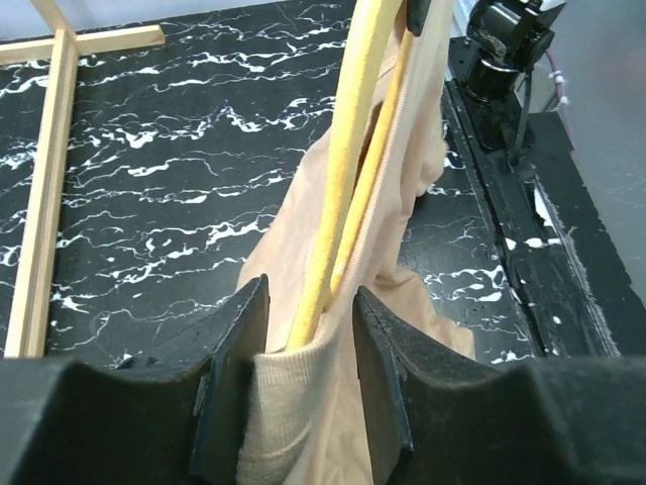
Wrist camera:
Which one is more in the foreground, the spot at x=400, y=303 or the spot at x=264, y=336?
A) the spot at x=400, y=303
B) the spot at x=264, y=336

B)

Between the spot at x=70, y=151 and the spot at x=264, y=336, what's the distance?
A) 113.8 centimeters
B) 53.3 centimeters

B)

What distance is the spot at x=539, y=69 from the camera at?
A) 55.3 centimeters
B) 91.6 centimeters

A)

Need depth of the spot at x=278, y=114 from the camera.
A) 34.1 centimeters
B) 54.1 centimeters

B)

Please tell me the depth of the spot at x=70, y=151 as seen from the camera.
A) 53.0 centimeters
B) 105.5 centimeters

A)

